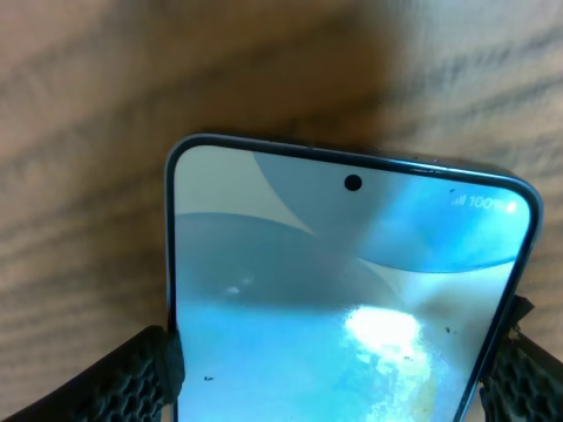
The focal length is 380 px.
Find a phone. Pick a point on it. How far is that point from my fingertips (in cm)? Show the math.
Where the fingertips would meet: at (307, 346), depth ≈ 9.5 cm
Phone: at (348, 253), depth ≈ 8.3 cm
Ahead = object depth - fingertip depth = 8.3 - 9.5 = -1.2 cm
Right of the fingertips ≈ 0.9 cm
Down from the fingertips ≈ -2.5 cm
Straight-line distance = √(ahead² + right² + down²) = √((-1.2)² + 0.9² + (-2.5)²) = 2.9 cm
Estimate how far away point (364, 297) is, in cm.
8.6
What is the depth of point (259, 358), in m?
0.094
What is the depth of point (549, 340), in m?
0.096
